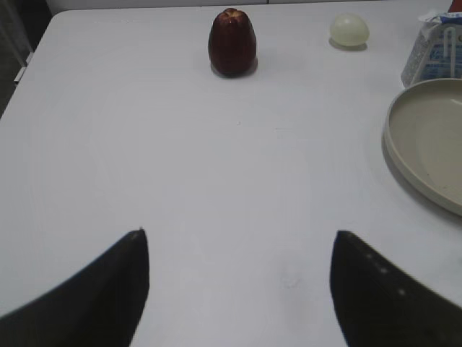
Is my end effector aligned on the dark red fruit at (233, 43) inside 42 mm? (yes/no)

no

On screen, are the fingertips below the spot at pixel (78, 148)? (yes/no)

yes

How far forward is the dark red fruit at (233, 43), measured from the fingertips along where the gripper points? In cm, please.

40 cm

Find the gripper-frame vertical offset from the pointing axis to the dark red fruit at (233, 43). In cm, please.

6 cm up

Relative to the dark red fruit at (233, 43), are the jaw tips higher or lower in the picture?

lower

